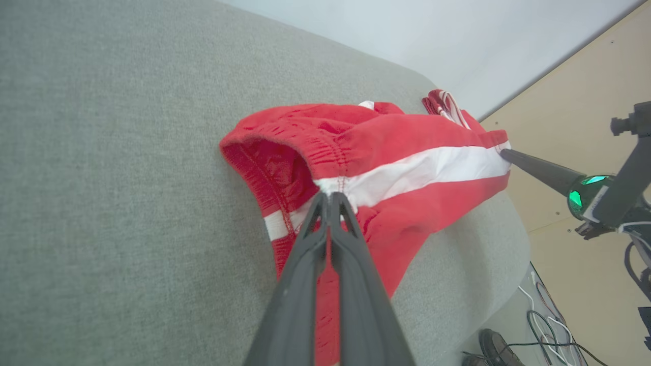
Quick one: depth of the tan floor at (574, 91), in inches? Return JSON.
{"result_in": 39.1}
Quick one: depth of the spot at (544, 322), in inches? Return JSON.
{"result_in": 41.2}
Quick one: depth of the dark shoe at (495, 348), in inches? Return JSON.
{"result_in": 29.7}
Quick one: depth of the spot at (442, 124), in inches? Return JSON.
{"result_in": 9.4}
Quick one: depth of the spot at (437, 301), in inches? Return JSON.
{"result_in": 10.8}
Quick one: depth of the spot at (516, 243), in inches? Return JSON.
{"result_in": 18.2}
Depth estimate for the spot at (163, 107), please. [inches] Return JSON.
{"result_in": 7.4}
So which is further, the spot at (207, 52) or the spot at (567, 62)? Return JSON.
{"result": "spot at (567, 62)"}
